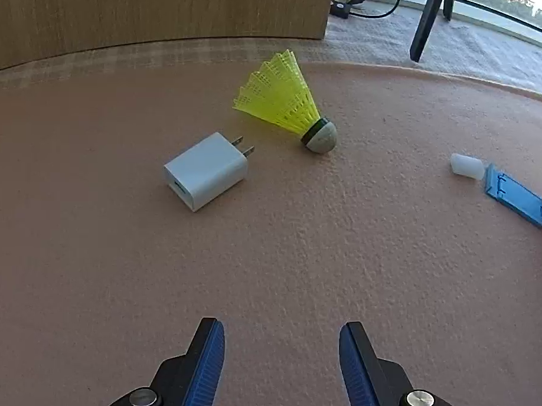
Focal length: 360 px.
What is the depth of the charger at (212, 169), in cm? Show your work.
Physical span: about 3.8 cm
Endpoints: (195, 144), (226, 189)
Apparent span = sqrt((226 - 195)^2 + (189 - 144)^2) = 55 px
Depth = focal length * physical span / apparent span = 360 * 3.8 / 55 = 24.9 cm
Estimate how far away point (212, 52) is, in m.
0.328
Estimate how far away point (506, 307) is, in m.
0.241
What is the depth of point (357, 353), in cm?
10.0
